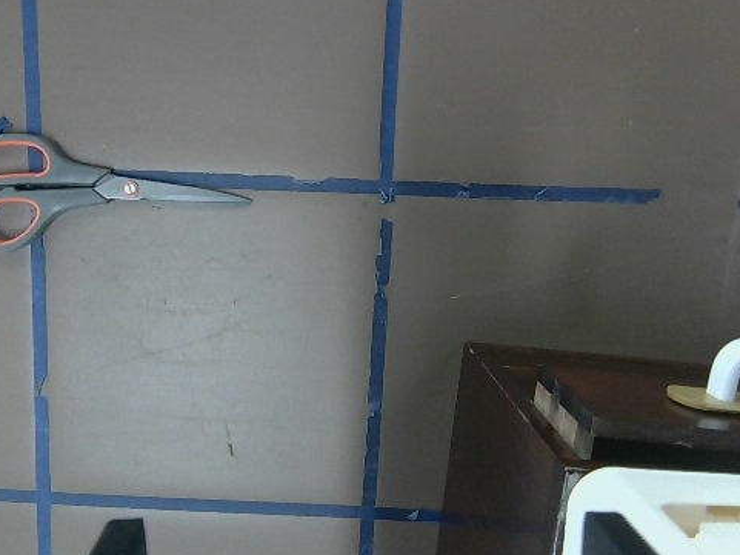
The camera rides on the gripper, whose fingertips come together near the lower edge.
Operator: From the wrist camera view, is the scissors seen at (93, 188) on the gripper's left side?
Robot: Yes.
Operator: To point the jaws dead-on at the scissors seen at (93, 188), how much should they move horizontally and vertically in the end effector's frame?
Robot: 15.7 centimeters left, 8.5 centimeters up.
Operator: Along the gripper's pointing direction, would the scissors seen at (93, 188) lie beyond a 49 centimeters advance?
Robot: No.
